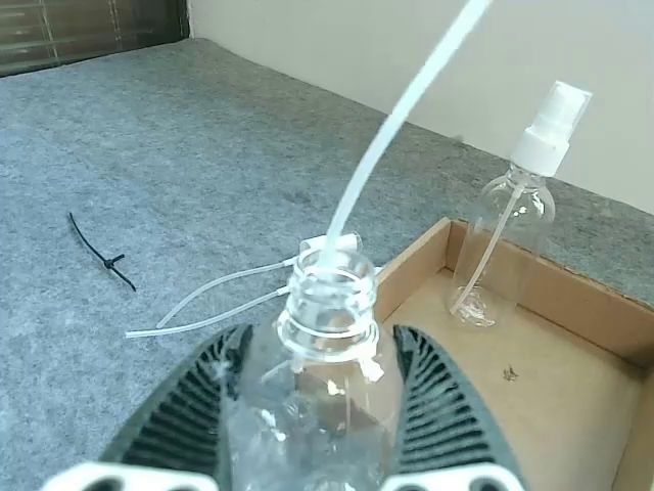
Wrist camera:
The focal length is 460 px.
the spot at column 153, row 110 observed depth - 50.3 cm
the spot at column 447, row 396 z distance from camera - 9.3 cm
nearest pick (the spot at column 333, row 324, the spot at column 421, row 106) - the spot at column 333, row 324
